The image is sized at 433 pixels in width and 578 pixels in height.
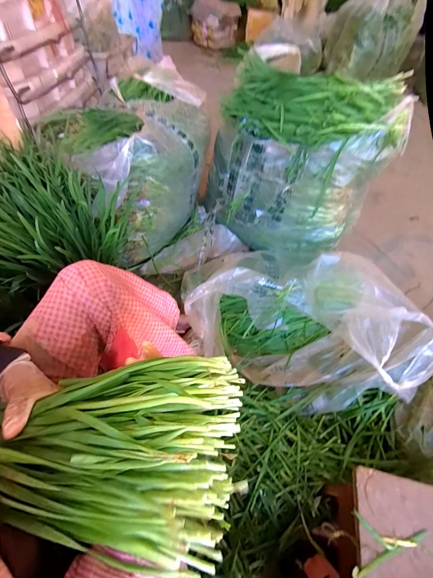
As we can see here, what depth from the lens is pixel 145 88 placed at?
753 mm

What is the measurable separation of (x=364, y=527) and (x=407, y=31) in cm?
243.2

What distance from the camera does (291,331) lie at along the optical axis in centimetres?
75.2

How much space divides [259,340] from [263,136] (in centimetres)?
56.5

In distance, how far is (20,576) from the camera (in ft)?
0.740

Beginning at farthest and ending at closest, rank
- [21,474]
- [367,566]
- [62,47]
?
[62,47], [367,566], [21,474]

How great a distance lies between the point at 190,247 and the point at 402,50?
2041 mm

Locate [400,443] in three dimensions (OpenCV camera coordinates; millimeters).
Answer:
(399, 334, 568)

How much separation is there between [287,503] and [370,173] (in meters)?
0.838

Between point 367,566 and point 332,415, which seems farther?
point 332,415

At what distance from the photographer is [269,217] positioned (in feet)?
2.780

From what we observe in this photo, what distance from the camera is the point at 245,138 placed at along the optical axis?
0.720 m

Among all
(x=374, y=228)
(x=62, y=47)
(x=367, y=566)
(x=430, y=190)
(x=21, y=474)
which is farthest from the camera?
(x=430, y=190)

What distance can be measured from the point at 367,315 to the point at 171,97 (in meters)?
0.799

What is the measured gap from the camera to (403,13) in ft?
5.002

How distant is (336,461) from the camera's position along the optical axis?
58.9 cm

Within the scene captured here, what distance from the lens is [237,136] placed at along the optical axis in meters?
0.708

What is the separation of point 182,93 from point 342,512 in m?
1.093

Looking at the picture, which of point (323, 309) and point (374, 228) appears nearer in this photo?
point (323, 309)

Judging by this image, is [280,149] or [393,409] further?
[280,149]

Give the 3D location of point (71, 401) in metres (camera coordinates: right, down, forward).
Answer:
(-0.150, 0.116, 0.271)

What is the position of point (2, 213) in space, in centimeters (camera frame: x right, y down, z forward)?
(-41.4, -14.7, 50.8)

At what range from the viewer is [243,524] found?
1.699ft
